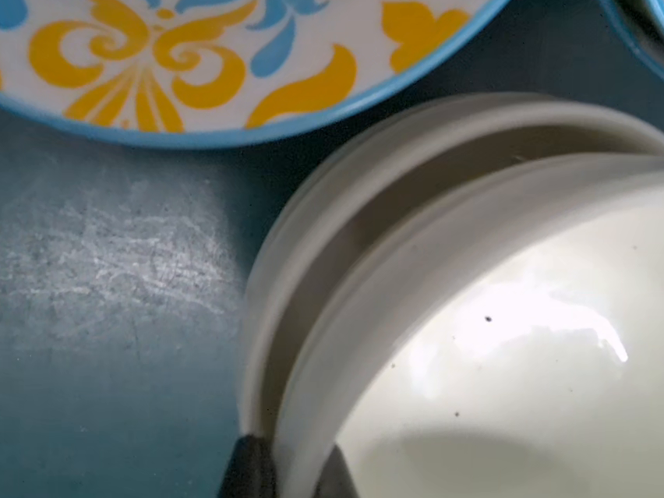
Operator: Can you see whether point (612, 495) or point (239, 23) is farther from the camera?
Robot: point (612, 495)
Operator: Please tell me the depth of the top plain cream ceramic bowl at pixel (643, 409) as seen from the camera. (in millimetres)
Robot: ~137 mm
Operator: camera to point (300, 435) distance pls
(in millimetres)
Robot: ~80 mm
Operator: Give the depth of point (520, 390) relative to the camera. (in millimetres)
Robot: ~141 mm
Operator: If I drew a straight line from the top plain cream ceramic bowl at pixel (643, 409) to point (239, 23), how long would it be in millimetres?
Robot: ~125 mm
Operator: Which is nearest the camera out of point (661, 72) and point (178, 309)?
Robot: point (661, 72)
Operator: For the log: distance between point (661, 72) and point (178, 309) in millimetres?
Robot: ~143 mm
